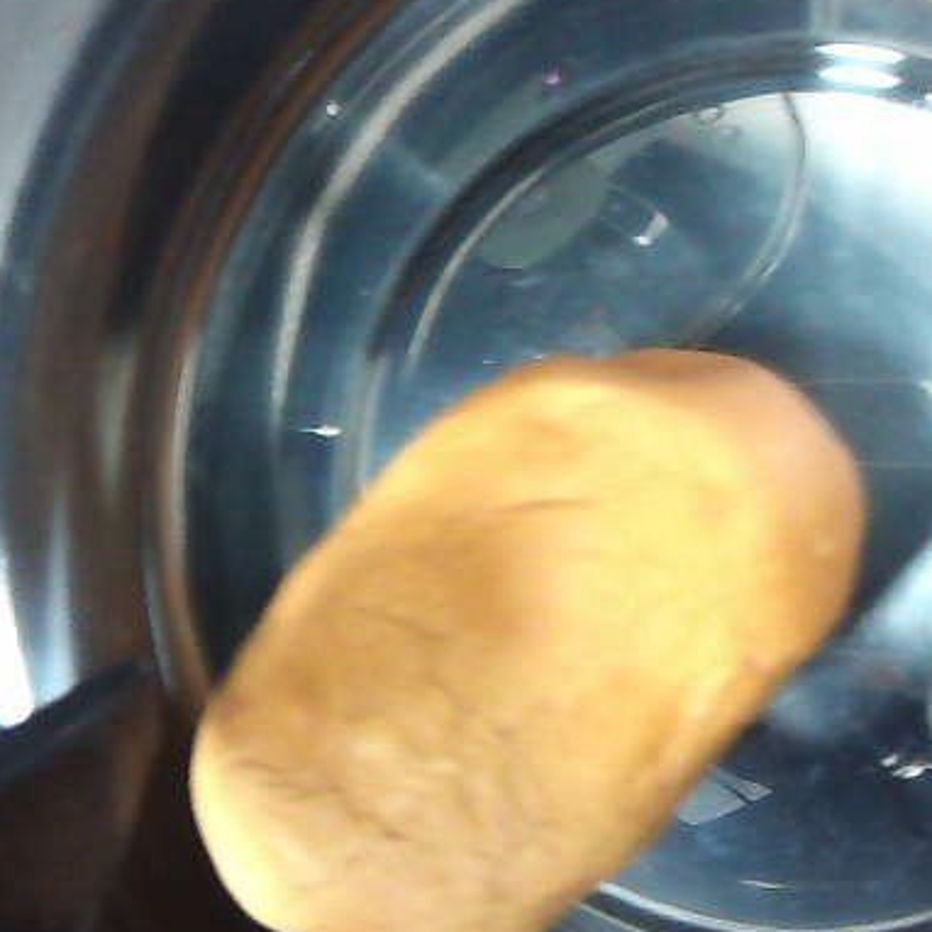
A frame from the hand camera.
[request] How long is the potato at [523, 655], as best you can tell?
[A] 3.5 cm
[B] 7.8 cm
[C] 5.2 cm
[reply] [B]
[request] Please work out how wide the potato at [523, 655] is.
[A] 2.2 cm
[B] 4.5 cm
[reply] [B]
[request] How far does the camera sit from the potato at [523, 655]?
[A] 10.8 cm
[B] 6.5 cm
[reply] [A]
